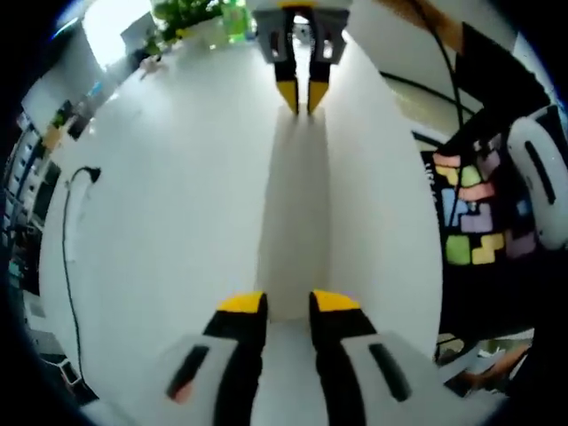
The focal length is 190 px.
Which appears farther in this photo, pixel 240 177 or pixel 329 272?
pixel 240 177

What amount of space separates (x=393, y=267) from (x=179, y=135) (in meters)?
0.33

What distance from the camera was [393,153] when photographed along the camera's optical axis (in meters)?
0.20

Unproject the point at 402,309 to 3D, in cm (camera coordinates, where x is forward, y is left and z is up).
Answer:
(13.5, -10.8, -9.6)

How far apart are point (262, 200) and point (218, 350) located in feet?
0.48

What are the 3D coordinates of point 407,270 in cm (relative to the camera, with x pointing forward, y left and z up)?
(15.0, -11.6, -6.1)

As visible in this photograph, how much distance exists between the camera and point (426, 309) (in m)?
0.13

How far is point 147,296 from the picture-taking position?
0.470ft

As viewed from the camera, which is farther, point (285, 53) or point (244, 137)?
point (244, 137)

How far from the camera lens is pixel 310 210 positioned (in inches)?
6.28

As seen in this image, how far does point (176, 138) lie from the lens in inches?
9.14

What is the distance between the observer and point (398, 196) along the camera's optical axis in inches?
7.14

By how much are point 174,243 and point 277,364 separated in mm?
158

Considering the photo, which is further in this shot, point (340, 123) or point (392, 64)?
point (392, 64)

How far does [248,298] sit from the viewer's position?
0.10m

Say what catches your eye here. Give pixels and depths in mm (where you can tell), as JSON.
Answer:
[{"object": "long white case", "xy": [293, 222]}, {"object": "table", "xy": [160, 222], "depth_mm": 178}]

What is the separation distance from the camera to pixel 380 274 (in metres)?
0.15

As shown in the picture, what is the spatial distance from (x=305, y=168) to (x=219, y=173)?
99 millimetres
